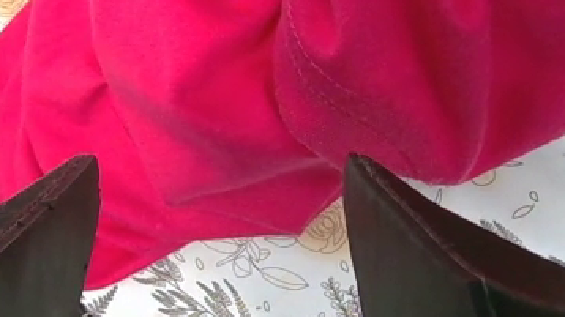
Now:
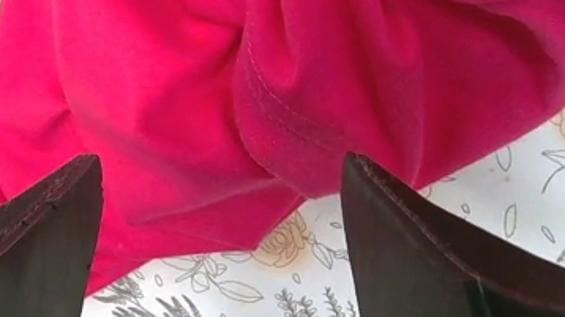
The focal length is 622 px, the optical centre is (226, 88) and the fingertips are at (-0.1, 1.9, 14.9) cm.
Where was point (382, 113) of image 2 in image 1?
[440, 85]
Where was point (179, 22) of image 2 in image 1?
out of view
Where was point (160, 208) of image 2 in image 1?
[199, 188]
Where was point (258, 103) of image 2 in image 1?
[298, 74]
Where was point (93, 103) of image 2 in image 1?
[129, 75]
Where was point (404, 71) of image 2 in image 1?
[469, 35]
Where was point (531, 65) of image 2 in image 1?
out of view
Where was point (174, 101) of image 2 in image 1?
[213, 73]
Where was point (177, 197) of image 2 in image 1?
[217, 176]
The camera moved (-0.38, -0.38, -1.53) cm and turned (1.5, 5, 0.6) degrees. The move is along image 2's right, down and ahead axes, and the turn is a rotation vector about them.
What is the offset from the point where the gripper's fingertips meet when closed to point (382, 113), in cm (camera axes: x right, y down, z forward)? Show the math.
In image 1: (440, 85)
Lens distortion: small
Without the rotation = (440, 85) rotated by (-1.5, -5, -0.6) degrees = (381, 99)
Disparity in y = 99 − 113 = -14 px
Pixels from centre = 99 − 88 = 11 px
Depth = (focal length × move down − pixels from centre × move ahead) ÷ disparity = (622 × (-0.38) − 11 × (-1.53)) ÷ (-14) = (-236.36 − (-16.83)) ÷ (-14) = -219.53 ÷ (-14) = 15.7 cm
Right of the camera = (x − centre x) × depth ÷ focal length = (382 − 226) × 15.7 ÷ 622 = 3.9 cm
Down from the camera = (y − centre y) × depth ÷ focal length = (113 − 88) × 15.7 ÷ 622 = 0.6 cm
Offset = (right, down, depth) − fingertips = (3.9, 0.6, 15.7) − (-0.1, 1.9, 14.9) = (4.0, -1.3, 0.8) cm
If I closed now, would that point be between the fingertips? maybe
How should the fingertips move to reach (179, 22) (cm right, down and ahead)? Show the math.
In image 1: out of view, so can't triangulate
Estimated depth ≈ 22.1 cm
Right of the camera = (x − centre x) × depth ÷ focal length = (179 − 226) × 22.1 ÷ 622 = -1.7 cm
Down from the camera = (y − centre y) × depth ÷ focal length = (22 − 88) × 22.1 ÷ 622 = -2.3 cm
Offset = (right, down, depth) − fingertips = (-1.7, -2.3, 22.1) − (-0.1, 1.9, 14.9) = (-1.6, -4.2, 7.2) cm
If I closed now, would that point be between the fingertips? no
